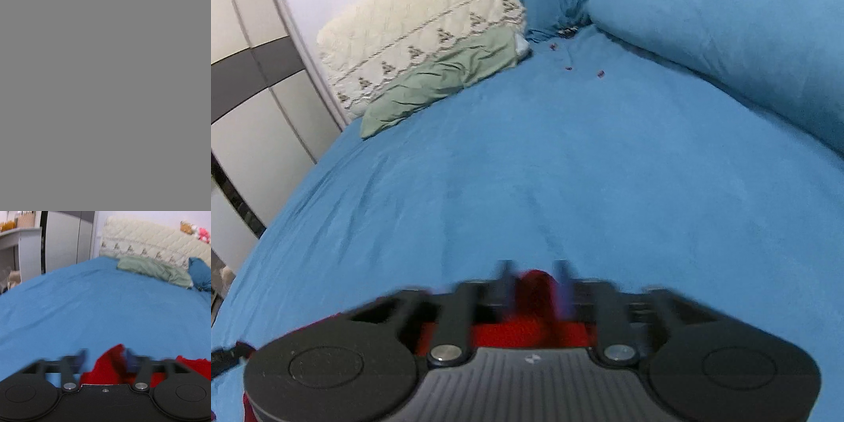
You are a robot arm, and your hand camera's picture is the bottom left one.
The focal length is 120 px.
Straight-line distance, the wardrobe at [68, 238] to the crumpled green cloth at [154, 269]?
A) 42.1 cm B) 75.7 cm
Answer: B
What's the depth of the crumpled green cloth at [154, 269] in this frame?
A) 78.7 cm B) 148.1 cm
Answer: A
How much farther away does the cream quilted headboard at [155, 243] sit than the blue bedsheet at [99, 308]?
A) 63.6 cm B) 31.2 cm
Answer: A
